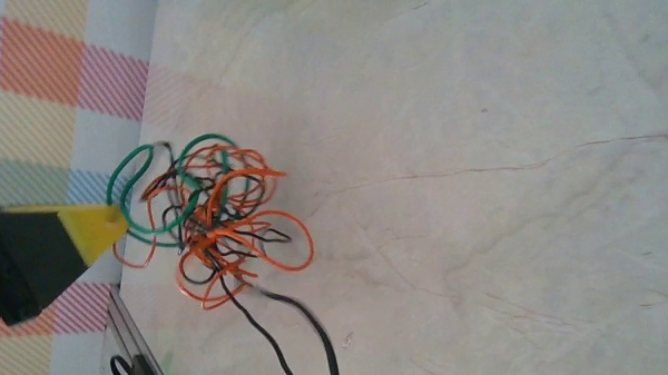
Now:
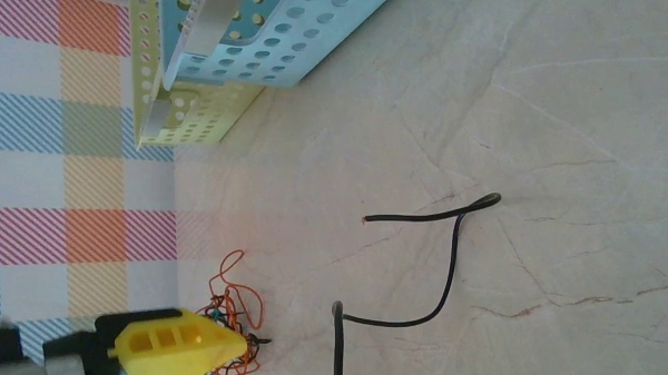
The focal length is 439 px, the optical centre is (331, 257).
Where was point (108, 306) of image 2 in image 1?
[46, 154]
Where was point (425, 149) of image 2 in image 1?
[638, 60]
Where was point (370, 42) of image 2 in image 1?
out of view
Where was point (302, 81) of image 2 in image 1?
out of view
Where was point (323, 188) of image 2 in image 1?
[414, 79]
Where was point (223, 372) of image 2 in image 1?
[187, 264]
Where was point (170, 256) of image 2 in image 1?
[133, 117]
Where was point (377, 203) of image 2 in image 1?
[512, 117]
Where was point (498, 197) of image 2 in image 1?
out of view
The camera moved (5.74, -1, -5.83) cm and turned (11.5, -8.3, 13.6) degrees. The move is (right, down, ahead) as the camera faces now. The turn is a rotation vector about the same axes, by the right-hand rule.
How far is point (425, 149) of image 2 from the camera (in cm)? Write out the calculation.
Same point in image 1: (638, 60)
Lens distortion: small
With the camera's turn undone = (638, 60) rotated by (-11.5, 8.3, -13.6) degrees = (662, 69)
Parallax in x = 662 - 425 = 237 px
Pixels from centre = 662 - 331 = 331 px
Depth = (focal length · move right - pixels from centre · move ahead) / parallax = (439 · 5.74 - 331 · (-5.83)) / 237 = (2519.86 - (-1929.73)) / 237 = 4449.59 / 237 = 18.8 cm
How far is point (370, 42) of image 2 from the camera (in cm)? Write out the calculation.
Same point in image 1: out of view, so can't triangulate
Depth by eye ≈ 21.9 cm
